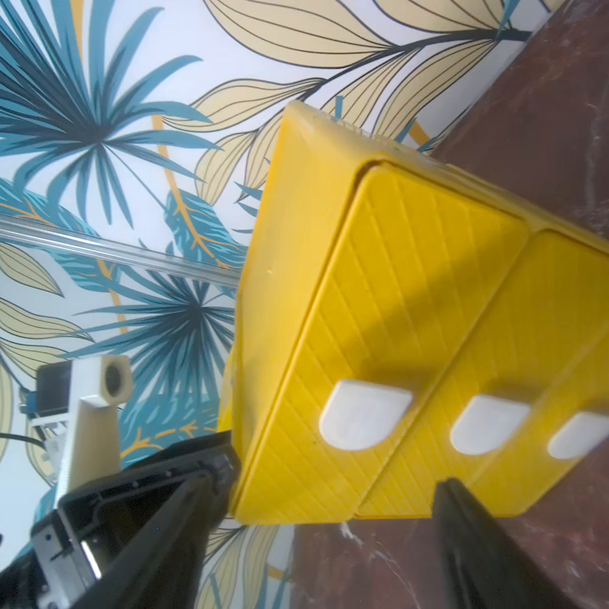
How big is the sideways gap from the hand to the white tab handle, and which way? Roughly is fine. 18 mm right, roughly.
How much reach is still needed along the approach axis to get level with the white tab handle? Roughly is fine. Estimated 49 mm.
